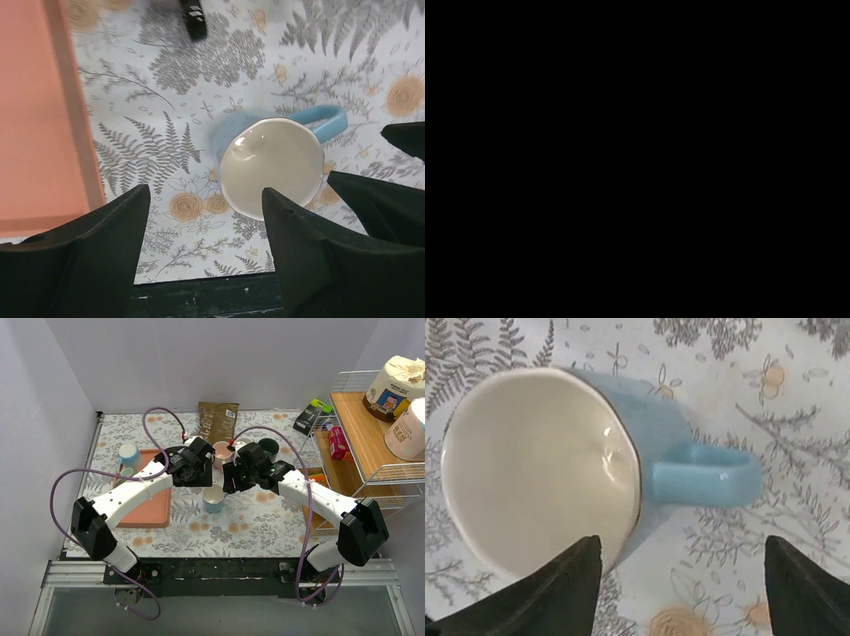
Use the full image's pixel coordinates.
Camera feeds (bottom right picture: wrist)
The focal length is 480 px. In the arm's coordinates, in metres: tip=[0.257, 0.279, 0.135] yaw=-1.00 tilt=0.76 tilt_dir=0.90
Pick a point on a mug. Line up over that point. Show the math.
Mug: at (540, 466)
Where the gripper would land: (749, 485)
Gap right in the picture ≈ -0.078 m
Gap up in the picture ≈ 0.018 m
Picture right, in the arm's axes = (cos(yaw), sin(yaw)) = (cos(-1.00), sin(-1.00)) = (0.540, -0.841)
Picture up, in the arm's axes = (-sin(yaw), cos(yaw)) = (0.841, 0.540)
Move = gap right × picture right + gap up × picture up = -0.078 × (0.540, -0.841) + 0.018 × (0.841, 0.540) = (-0.027, 0.075) m
Target = tip + move = (0.257, 0.279) + (-0.027, 0.075) = (0.230, 0.354) m
Length of the move = √((-0.027)² + 0.075²) = 0.080 m
Lined up already (within 0.02 m)? 0.080 ≥ 0.02, so no
